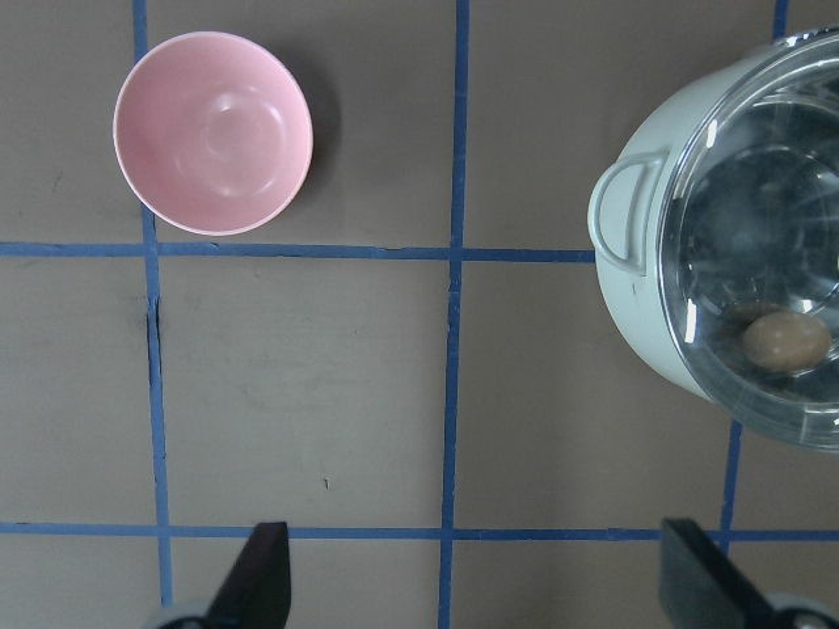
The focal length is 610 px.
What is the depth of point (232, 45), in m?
0.407
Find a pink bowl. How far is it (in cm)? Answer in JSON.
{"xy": [211, 117], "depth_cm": 45.5}
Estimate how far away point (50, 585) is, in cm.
51.9
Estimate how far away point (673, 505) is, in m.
0.517
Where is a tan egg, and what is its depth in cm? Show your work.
Position in the image: (784, 341)
Opposite edges: (787, 311), (787, 370)
Size in the image = 370 - 311 = 59 px
Real size ≈ 4.3 cm
Depth = focal length × real size / size in the image = 610 × 4.3 / 59 = 44.5 cm
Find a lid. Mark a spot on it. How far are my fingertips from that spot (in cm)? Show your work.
Where the fingertips would meet: at (469, 534), depth ≈ 16.0 cm
Lid: at (750, 219), depth ≈ 44.6 cm
Forward = object depth - fingertip depth = 44.6 - 16.0 = 28.6 cm
Right of the fingertips ≈ 22.8 cm
Down from the fingertips ≈ -12.8 cm
Straight-line distance = √(forward² + right² + down²) = √(28.6² + 22.8² + (-12.8)²) = 38.8 cm
